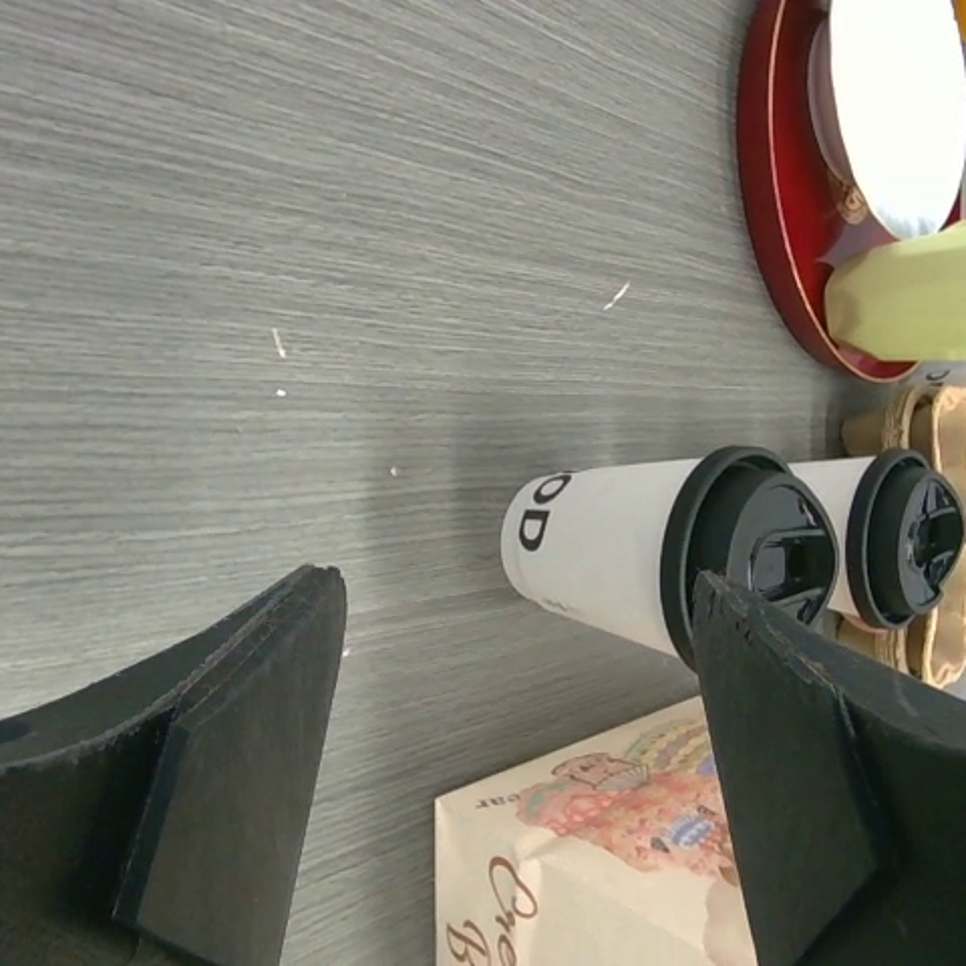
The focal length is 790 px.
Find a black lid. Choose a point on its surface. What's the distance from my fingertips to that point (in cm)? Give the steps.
Where the fingertips would meet: at (515, 584), depth ≈ 14.9 cm
Black lid: at (904, 518), depth ≈ 36.2 cm
Forward = object depth - fingertip depth = 36.2 - 14.9 = 21.3 cm
Right of the fingertips ≈ 17.4 cm
Down from the fingertips ≈ -0.4 cm
Total distance = √(forward² + right² + down²) = √(21.3² + 17.4² + (-0.4)²) = 27.5 cm
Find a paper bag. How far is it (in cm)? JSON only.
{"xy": [586, 856], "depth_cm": 28.5}
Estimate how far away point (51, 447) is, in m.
0.234
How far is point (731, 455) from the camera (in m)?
0.286
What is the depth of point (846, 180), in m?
0.515
